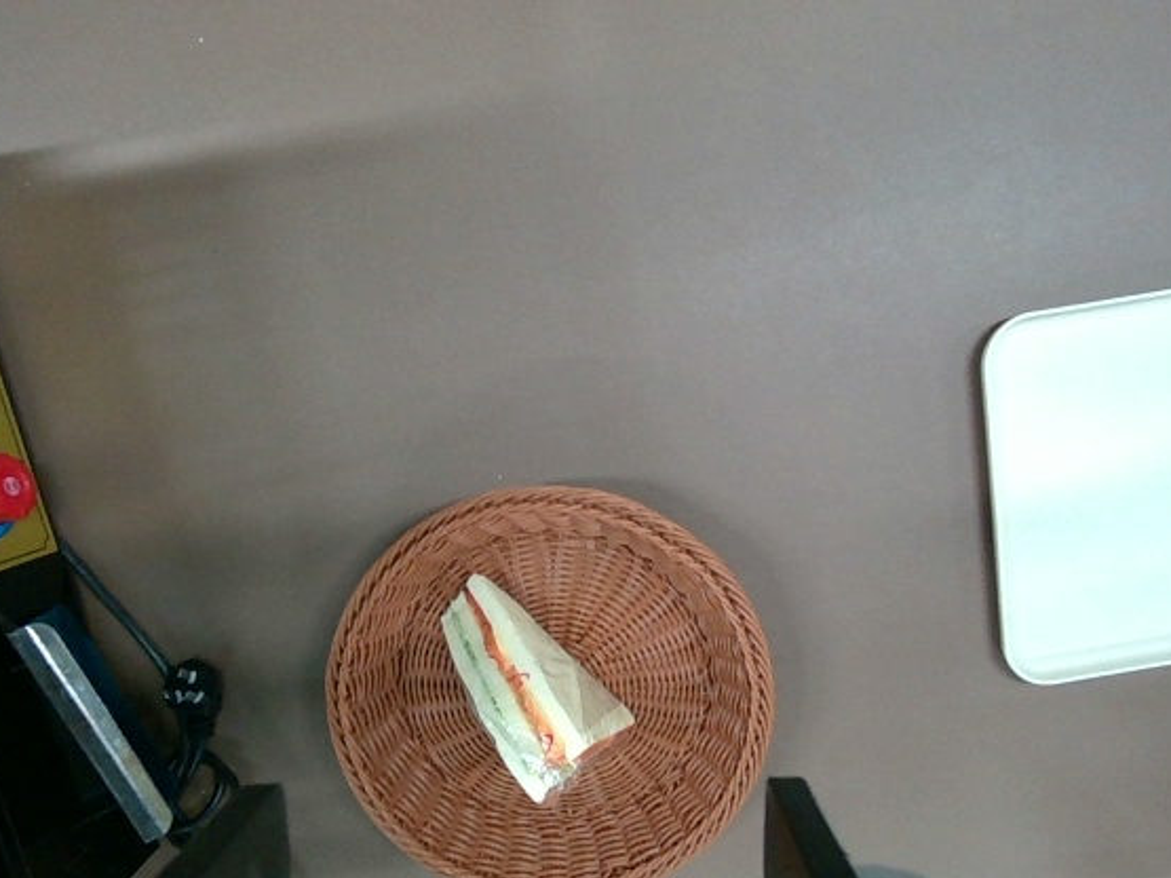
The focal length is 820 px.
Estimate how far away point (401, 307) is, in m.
0.54
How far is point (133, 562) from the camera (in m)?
0.57
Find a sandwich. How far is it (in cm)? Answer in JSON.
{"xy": [532, 686], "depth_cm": 48.8}
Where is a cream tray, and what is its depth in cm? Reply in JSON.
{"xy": [1157, 484], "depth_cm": 57.0}
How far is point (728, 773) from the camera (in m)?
0.56
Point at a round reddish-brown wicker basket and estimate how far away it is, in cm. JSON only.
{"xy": [678, 615], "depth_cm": 56.9}
